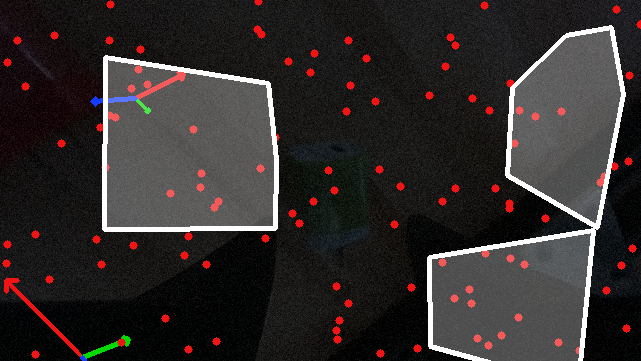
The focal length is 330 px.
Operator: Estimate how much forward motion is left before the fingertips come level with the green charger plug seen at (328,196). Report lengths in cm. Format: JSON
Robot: {"value_cm": 1.6}
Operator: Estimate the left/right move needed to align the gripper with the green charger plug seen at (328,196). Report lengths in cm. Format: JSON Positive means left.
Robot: {"left_cm": 0.7}
